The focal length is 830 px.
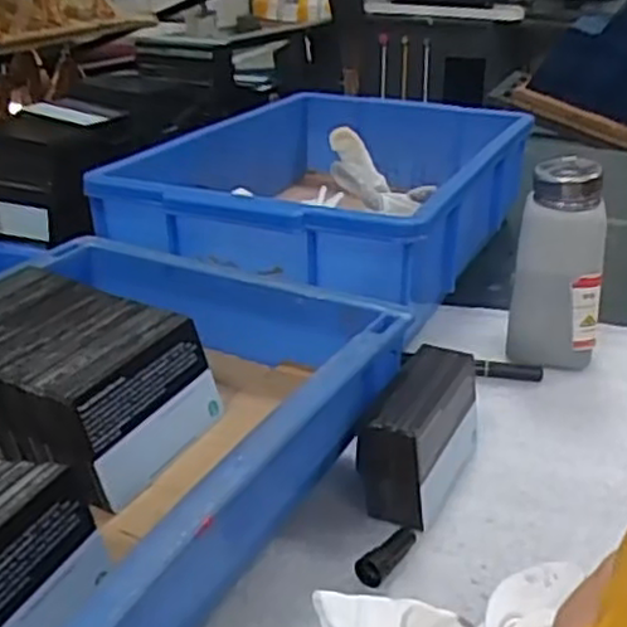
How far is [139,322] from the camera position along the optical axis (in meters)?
0.391

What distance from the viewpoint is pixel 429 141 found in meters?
0.819

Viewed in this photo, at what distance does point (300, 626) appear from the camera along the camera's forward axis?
338mm

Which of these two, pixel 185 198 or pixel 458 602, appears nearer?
pixel 458 602

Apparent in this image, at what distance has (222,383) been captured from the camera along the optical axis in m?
0.442

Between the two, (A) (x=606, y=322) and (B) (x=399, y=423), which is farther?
(A) (x=606, y=322)

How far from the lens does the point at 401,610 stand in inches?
12.11

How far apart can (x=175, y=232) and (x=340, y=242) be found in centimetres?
11.2

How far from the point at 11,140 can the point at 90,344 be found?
0.327 meters

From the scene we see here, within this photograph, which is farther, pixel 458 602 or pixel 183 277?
pixel 183 277

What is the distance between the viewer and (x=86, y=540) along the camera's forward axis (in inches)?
11.81

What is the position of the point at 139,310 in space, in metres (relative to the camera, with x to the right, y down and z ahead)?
(-0.084, -0.002, 0.405)

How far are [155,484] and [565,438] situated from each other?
22.7 cm

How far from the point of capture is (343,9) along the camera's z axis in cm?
95.2

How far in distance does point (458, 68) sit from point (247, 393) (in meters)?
2.602

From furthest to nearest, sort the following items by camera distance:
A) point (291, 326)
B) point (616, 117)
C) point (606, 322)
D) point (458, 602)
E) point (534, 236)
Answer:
point (616, 117) > point (606, 322) > point (534, 236) > point (291, 326) > point (458, 602)

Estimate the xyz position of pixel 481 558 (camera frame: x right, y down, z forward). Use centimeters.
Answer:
(7.5, 10.9, 37.3)

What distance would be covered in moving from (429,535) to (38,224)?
41.2 cm

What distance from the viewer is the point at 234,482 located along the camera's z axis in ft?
0.958

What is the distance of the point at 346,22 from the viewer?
3.199ft

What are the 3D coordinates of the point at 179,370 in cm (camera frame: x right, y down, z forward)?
(-6.2, 2.7, 39.0)

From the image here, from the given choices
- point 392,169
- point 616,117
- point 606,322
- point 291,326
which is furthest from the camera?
point 616,117

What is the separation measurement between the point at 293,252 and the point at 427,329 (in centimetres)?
11.7
